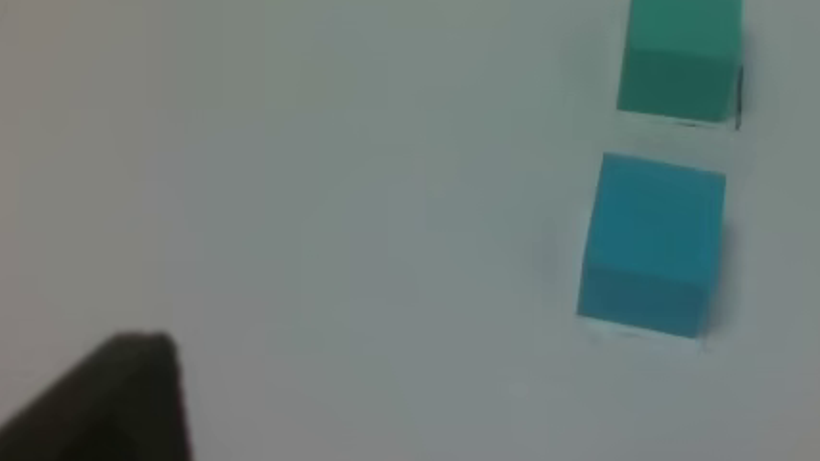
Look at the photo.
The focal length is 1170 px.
1. Would rotating the camera to the right push the blue block @ (x=657, y=218) further from the centre of view?
No.
2. Turn the image a quarter turn counterclockwise. Which of the teal-green cube @ (x=684, y=35) or the blue block @ (x=657, y=218) would then be further right?
The blue block.
3. Using top-left origin pixel coordinates, which of the blue block @ (x=657, y=218) or the teal-green cube @ (x=684, y=35) has the maximum vertical coordinate?
The blue block.
